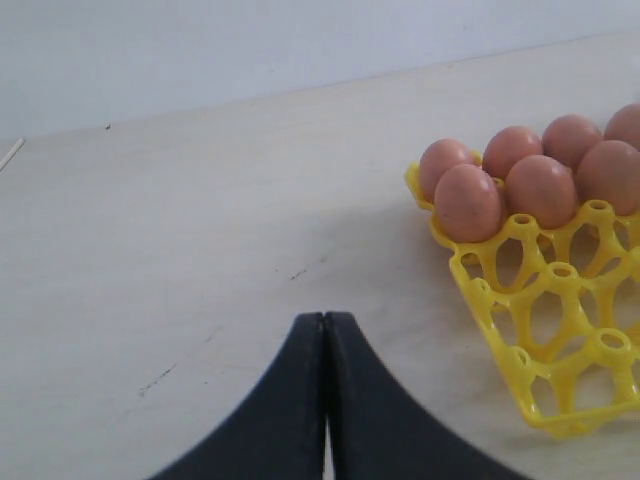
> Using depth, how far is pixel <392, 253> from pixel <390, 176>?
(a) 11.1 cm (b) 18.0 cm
(a) 11.1 cm
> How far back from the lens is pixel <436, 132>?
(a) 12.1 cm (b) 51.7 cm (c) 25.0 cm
(b) 51.7 cm
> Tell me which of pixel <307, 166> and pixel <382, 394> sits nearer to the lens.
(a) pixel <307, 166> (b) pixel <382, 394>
(b) pixel <382, 394>
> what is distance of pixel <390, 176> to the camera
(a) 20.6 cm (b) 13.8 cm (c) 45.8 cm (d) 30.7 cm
(c) 45.8 cm
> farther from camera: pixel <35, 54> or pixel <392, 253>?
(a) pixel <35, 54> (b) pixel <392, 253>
(a) pixel <35, 54>
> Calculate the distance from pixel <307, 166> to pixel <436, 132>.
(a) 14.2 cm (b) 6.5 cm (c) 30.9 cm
(a) 14.2 cm
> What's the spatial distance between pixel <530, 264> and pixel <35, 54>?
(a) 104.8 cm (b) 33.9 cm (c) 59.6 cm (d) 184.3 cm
(c) 59.6 cm
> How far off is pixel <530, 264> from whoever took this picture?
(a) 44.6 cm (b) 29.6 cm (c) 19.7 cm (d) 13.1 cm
(b) 29.6 cm
